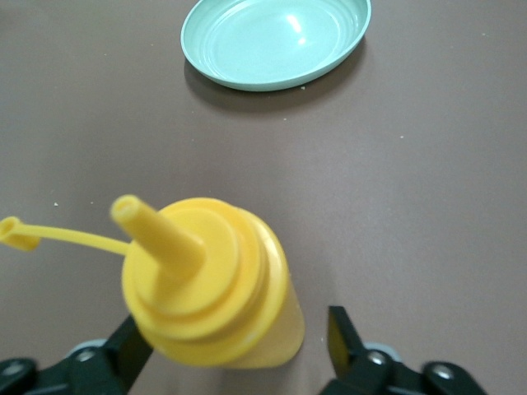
How far forward along the approach axis does the round mint-green plate at (248, 44) sit relative to the gripper's fingertips? Reply in plain English. Answer: Roughly 8.2 in ahead of the tips.
Should the gripper go up or down in the onboard camera view so it's aimed squarely at the yellow squeeze bottle at (209, 291)? Reply in plain English. Answer: Looks like up.
Along the viewing direction, how far away is the yellow squeeze bottle at (209, 291)? Reply in plain English. Answer: It's roughly 3.1 in from the lens.
